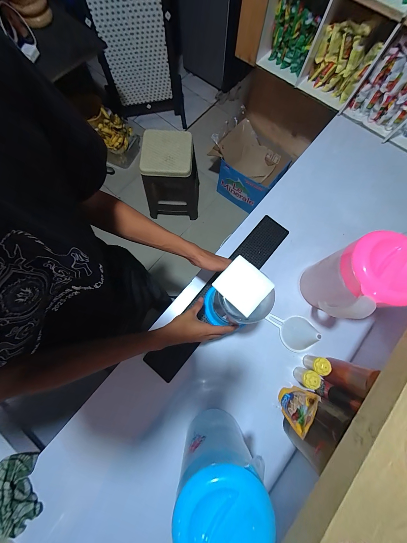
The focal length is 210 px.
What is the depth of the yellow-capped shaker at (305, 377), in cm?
55.1
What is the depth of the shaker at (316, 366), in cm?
56.4
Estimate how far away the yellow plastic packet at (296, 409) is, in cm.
51.0
